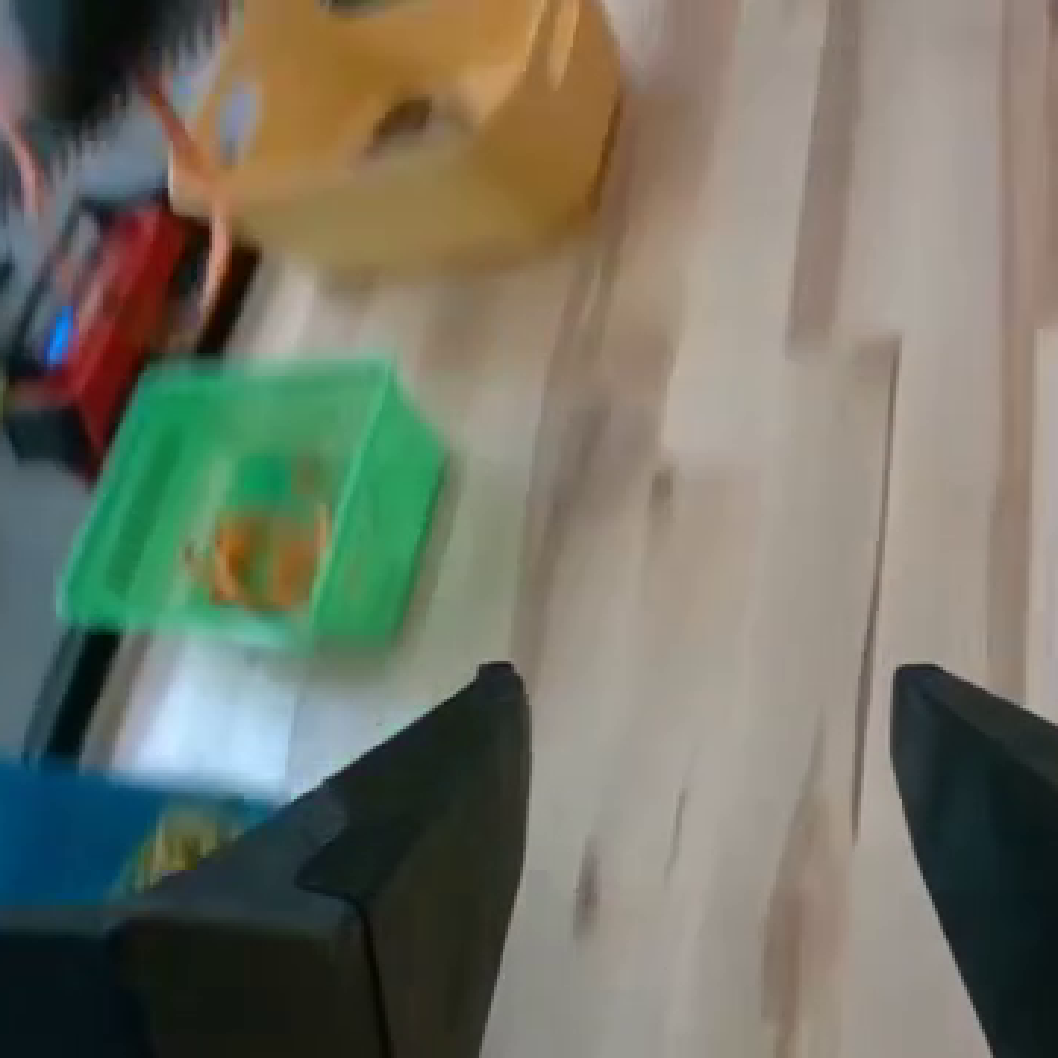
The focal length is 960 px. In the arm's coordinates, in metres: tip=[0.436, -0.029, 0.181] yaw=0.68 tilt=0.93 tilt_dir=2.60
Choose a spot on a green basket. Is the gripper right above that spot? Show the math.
Green basket: pixel (289, 439)
Going straight down, the gripper lands at: (956, 908)
Offset right in the image ≈ -0.255 m
Offset up in the image ≈ 0.214 m
Image right, in the arm's axes = (cos(yaw), sin(yaw)) = (cos(0.68), sin(0.68)) = (0.778, 0.629)
Image up, in the arm's axes = (-sin(yaw), cos(yaw)) = (-0.629, 0.778)
Move = offset right × image right + offset up × image up = -0.255 × (0.778, 0.629) + 0.214 × (-0.629, 0.778) = (-0.333, 0.006) m
Goal = tip + move = (0.436, -0.029) + (-0.333, 0.006) = (0.103, -0.023) m
Distance to move = √((-0.333)² + 0.006²) = 0.333 m
Lined up (within 0.02 m)? 0.333 ≥ 0.02, so no
